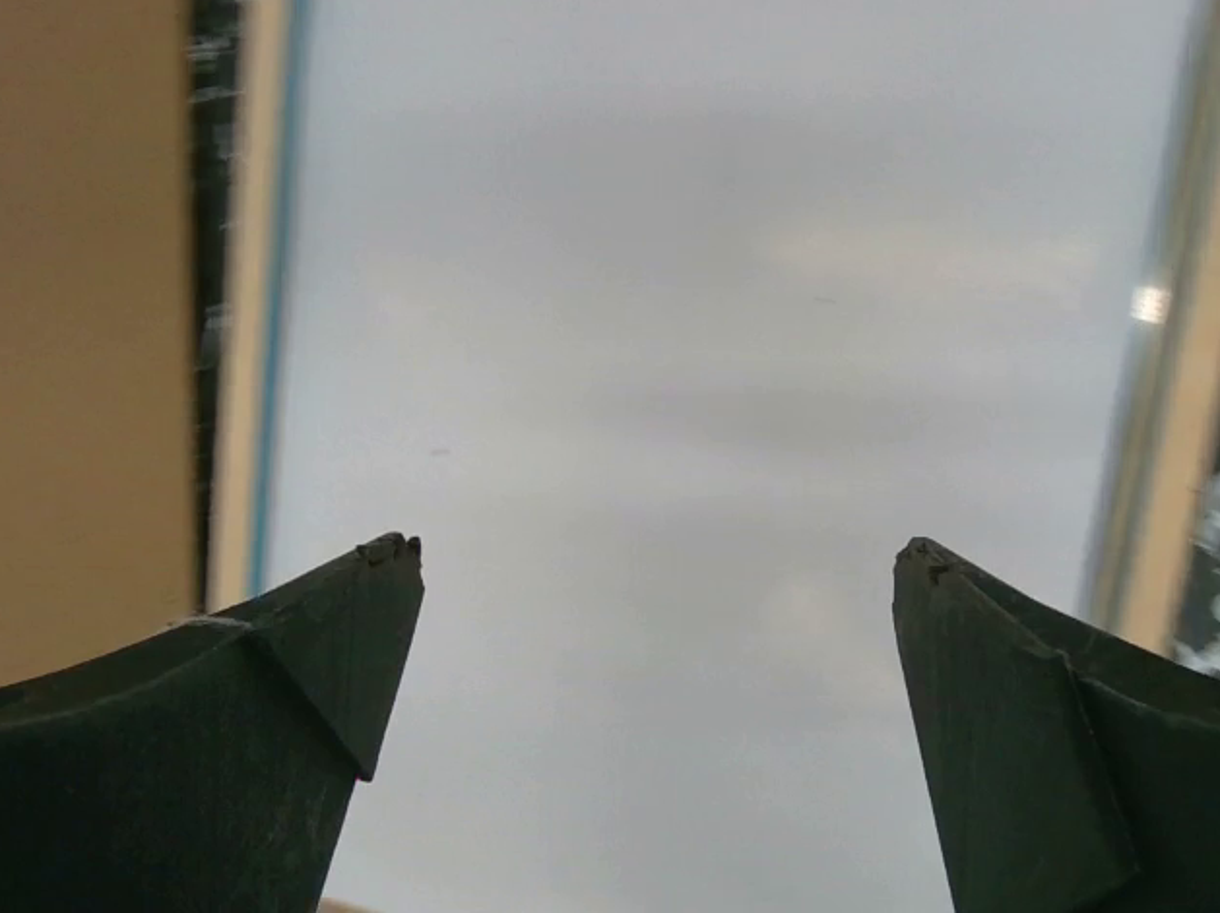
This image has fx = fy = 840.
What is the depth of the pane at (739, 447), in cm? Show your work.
Physical size ~ 30.3 cm
Edge pixels: (276, 447), (1104, 447)
Apparent size = 1104 - 276 = 828 px
Distance = focal length * physical size / apparent size = 840 * 30.3 / 828 = 30.7 cm
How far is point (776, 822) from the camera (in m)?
0.307
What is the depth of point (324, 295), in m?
0.320
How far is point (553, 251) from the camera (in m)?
0.300
